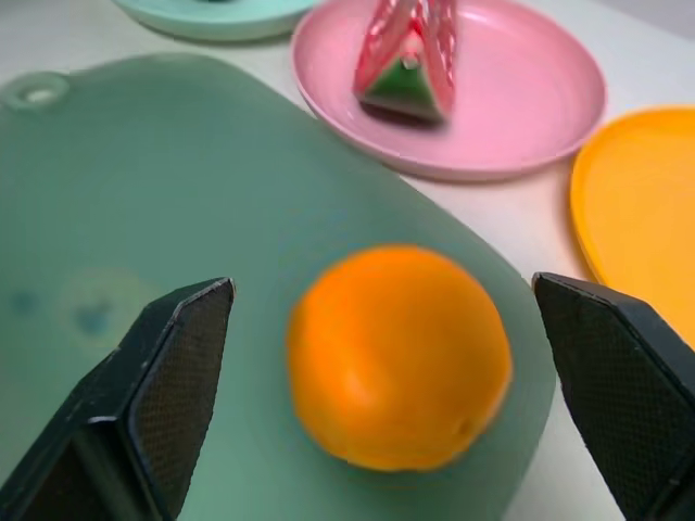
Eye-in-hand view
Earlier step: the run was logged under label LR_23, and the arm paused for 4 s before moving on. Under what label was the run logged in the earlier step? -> The run was logged under label LR_23.
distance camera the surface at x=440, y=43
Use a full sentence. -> The distance from the camera to the surface at x=440, y=43 is 0.225 m.
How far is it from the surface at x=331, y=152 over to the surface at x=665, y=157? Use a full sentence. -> Taking depth into account, the surface at x=331, y=152 and the surface at x=665, y=157 are 0.202 m apart.
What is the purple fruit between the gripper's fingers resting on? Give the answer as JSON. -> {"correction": "the fruit is orange, not purple", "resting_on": "a green mat"}
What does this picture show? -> A gripper's two dark fingers are on either side of a round orange fruit on a green mat, with colourful plates behind it.
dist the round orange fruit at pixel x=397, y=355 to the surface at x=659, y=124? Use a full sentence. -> Between the round orange fruit at pixel x=397, y=355 and the surface at x=659, y=124, the distance is 0.261 m.
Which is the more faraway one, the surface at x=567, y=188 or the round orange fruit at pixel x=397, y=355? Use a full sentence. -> Of the two, the surface at x=567, y=188 and the round orange fruit at pixel x=397, y=355, the farther is the surface at x=567, y=188.
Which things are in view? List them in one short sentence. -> In view are an orange fruit, a green mat, a pink plate, a yellow-orange plate, part of a mint plate, a wrapped red and green wedge, and two dark gripper fingers.
